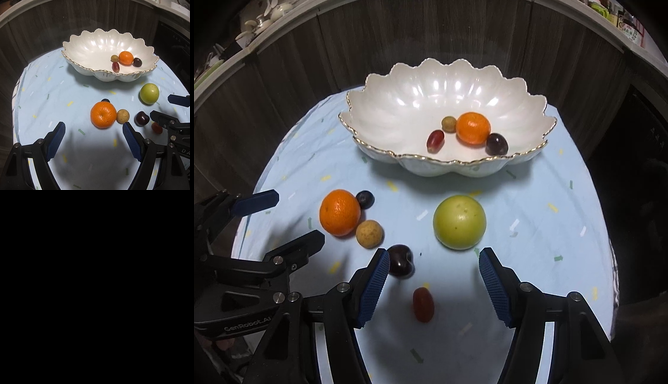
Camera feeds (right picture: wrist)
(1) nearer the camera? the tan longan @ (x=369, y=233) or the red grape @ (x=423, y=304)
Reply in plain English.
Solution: Between the tan longan @ (x=369, y=233) and the red grape @ (x=423, y=304), the one more in the foreground is the red grape.
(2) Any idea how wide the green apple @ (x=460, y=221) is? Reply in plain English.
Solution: The span of the green apple @ (x=460, y=221) from edge to edge is 0.046 m.
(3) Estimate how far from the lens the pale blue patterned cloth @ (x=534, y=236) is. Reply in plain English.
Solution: The pale blue patterned cloth @ (x=534, y=236) has a depth from the camera of 0.169 m.
